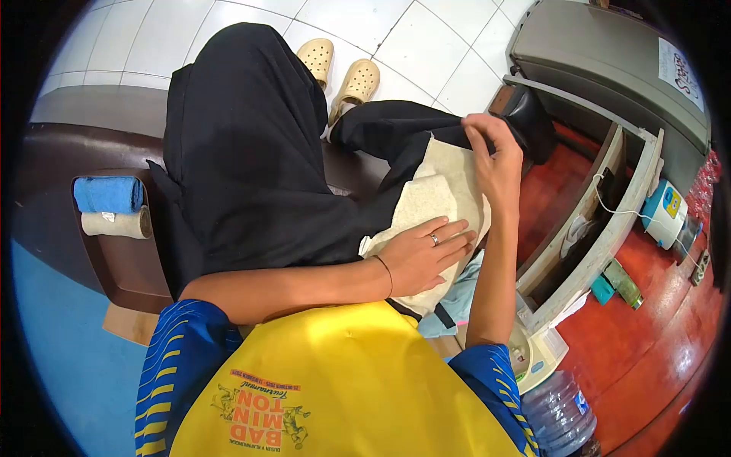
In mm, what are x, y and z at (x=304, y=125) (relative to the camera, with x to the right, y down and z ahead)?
(-81, -132, 255)

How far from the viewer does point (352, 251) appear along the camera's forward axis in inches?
11.95

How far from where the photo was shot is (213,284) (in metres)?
0.216

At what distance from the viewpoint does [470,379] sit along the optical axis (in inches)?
9.43

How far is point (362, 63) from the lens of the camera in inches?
23.54

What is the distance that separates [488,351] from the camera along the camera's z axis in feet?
0.891

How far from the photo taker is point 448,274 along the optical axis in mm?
349

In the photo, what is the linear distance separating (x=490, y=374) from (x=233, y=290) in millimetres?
329

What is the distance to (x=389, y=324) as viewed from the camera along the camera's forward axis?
297 millimetres

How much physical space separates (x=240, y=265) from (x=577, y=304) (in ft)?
3.708

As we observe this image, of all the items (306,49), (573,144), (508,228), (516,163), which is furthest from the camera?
(573,144)

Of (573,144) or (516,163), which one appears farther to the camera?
(573,144)

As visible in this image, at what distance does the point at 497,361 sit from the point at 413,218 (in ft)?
0.777

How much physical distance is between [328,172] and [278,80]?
0.467 metres

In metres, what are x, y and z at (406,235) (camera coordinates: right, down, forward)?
(0.047, 0.002, 0.313)

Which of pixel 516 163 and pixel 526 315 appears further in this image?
pixel 526 315

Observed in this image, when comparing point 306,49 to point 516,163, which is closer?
point 516,163

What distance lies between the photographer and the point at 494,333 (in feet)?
0.965

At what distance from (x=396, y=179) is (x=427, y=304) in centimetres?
21.2

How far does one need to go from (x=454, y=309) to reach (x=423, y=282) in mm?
251

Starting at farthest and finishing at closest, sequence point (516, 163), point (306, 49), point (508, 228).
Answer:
point (306, 49) > point (508, 228) > point (516, 163)

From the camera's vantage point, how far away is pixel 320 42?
1.718ft

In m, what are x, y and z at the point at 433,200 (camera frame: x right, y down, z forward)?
(0.088, -0.047, 0.317)
